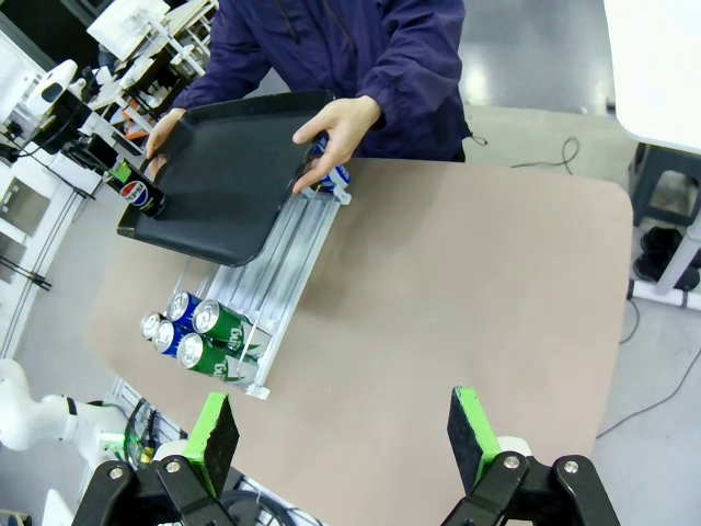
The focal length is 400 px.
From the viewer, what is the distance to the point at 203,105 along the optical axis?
669 millimetres

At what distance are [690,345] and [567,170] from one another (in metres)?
0.888

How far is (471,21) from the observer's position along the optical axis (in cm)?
215.8

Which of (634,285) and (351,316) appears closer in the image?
(351,316)

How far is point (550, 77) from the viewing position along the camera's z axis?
1.732 meters

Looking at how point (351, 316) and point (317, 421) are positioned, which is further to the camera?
point (351, 316)

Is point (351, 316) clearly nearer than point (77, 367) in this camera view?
Yes

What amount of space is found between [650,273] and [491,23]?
1858mm

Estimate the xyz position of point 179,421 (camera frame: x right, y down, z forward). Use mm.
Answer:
(-323, 277, 663)

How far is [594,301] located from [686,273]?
992mm

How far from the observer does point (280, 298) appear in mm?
668

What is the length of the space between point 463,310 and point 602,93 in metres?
1.781

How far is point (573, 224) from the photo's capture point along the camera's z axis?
1.668 feet

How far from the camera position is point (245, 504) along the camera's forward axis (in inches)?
26.57

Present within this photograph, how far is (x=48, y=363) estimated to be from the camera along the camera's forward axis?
266.8 cm

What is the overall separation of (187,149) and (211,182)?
159 millimetres

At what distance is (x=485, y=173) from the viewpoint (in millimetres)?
604

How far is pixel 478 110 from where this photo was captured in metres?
1.827

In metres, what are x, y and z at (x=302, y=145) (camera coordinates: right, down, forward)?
(-0.067, -0.177, 0.530)

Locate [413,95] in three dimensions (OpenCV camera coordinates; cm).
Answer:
(8.8, -25.0, 51.9)

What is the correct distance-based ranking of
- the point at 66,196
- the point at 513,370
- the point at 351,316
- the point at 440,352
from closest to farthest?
the point at 513,370 → the point at 440,352 → the point at 351,316 → the point at 66,196

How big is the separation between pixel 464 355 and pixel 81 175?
4252 millimetres

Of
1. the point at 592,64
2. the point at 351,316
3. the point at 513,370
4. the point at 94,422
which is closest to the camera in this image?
the point at 513,370
